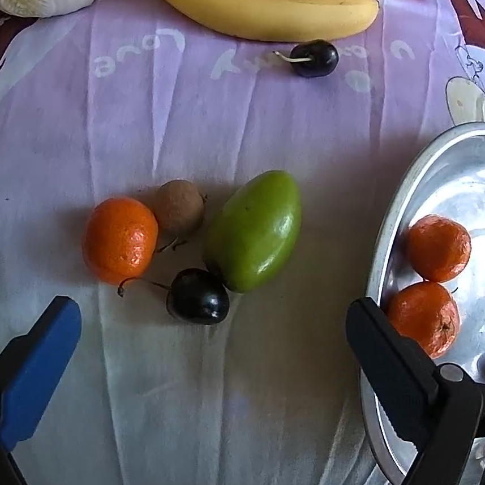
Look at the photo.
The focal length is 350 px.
Suppose the tangerine at (123, 231) is pushed on its left side, camera view. Does it slide toward the green fruit at (248, 241)?
Yes

Slicing the image top to bottom at a point between the green fruit at (248, 241) and the tangerine at (123, 231), would the tangerine at (123, 231) be in the right or left half?
Left

